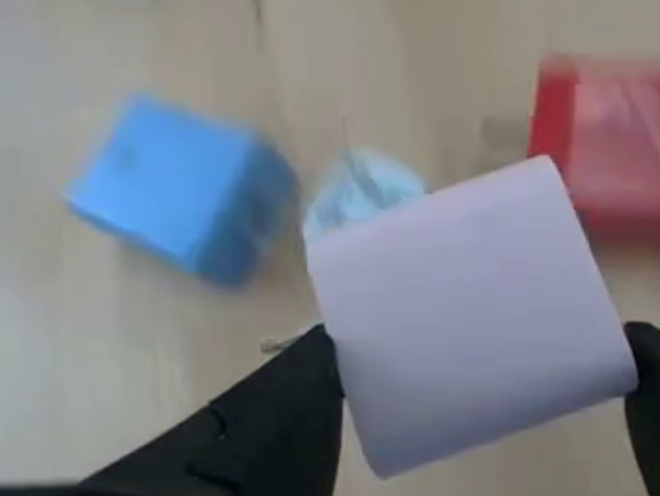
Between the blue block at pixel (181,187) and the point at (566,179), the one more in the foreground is the point at (566,179).
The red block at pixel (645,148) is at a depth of 14.9cm.
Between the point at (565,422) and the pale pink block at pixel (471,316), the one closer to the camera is the pale pink block at pixel (471,316).
